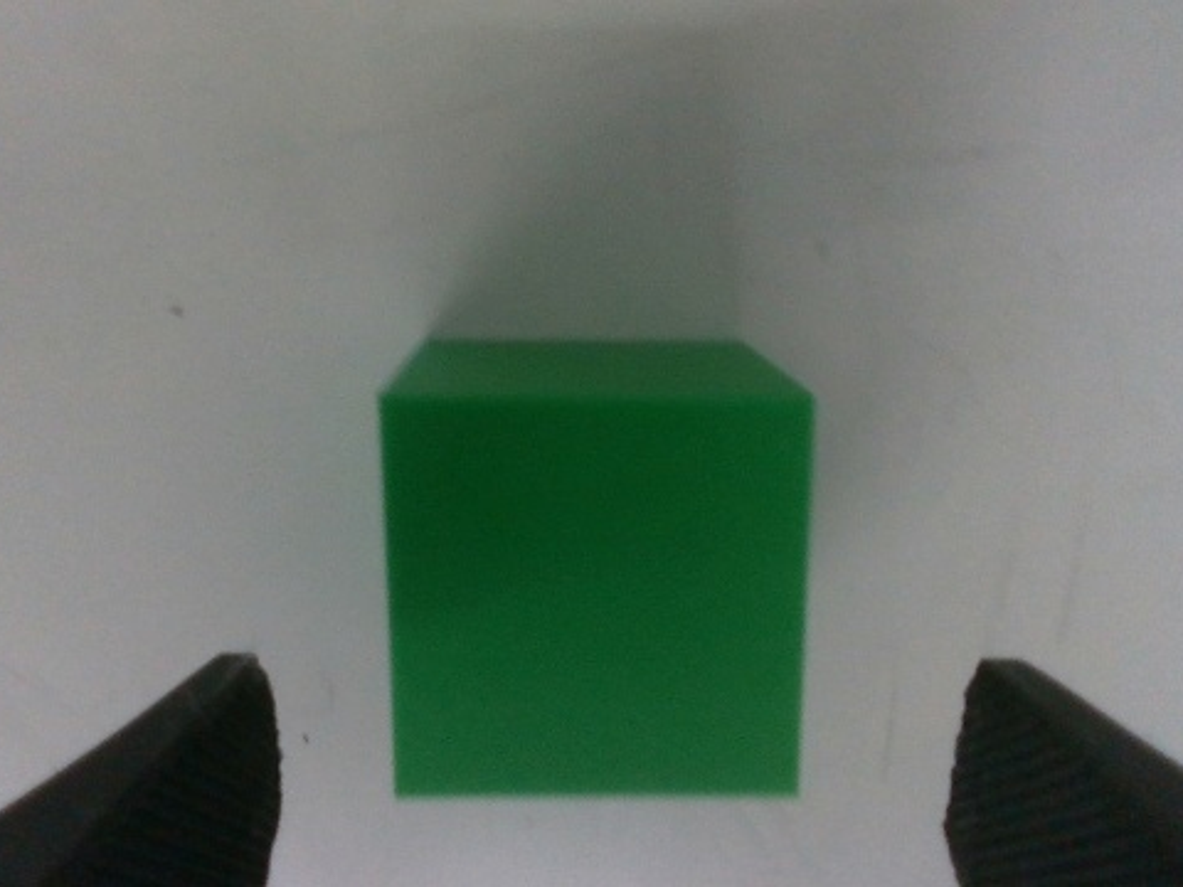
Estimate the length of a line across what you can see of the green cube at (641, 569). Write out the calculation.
Actual size ≈ 5.3 cm
Endpoints: (388, 569), (807, 569)
Size in pixels = 807 − 388 = 419 px
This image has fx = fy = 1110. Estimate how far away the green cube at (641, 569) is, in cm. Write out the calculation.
Distance from the camera = focal length × actual size / size in pixels = 1110 × 5.3 / 419 = 14.0 cm
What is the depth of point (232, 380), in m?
0.167
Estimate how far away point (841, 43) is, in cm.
15.5
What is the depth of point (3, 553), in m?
0.173
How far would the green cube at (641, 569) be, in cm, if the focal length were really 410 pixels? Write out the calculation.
Distance from the camera = focal length × actual size / size in pixels = 410 × 5.3 / 419 = 5.2 cm
